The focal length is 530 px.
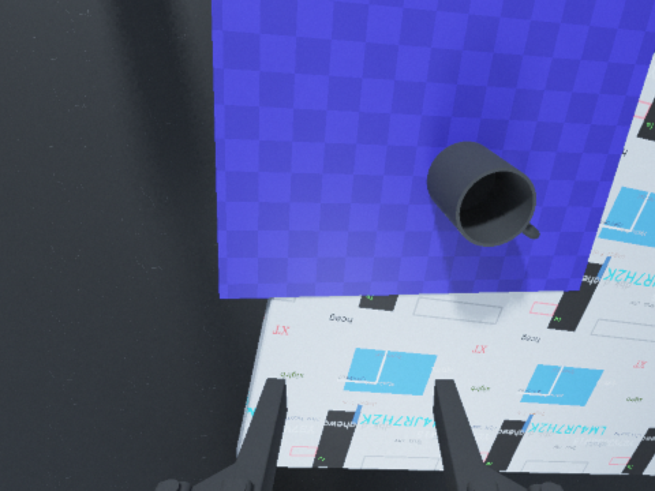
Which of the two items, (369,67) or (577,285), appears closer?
(369,67)

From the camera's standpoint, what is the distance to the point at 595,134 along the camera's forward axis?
0.482 meters

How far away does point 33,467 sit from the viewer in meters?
1.492

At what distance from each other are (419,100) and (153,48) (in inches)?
31.40

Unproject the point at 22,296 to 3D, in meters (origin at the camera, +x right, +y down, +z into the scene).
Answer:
(-0.706, 0.119, 1.264)

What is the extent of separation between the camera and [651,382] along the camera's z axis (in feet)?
2.130

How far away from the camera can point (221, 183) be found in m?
0.455

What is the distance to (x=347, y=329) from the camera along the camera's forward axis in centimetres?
54.4

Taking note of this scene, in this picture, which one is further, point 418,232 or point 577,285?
point 577,285

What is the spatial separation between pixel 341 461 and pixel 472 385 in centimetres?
18.1

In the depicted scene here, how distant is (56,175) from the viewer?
1.151m

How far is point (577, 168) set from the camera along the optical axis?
49.5 centimetres

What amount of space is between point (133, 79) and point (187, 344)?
66.4 cm

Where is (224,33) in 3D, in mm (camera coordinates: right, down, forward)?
(-78, -161, 403)

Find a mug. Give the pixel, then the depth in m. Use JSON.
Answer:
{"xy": [487, 199], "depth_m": 0.486}

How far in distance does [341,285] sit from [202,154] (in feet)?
2.477

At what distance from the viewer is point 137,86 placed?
109.4 cm

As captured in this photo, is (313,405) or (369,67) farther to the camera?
(313,405)
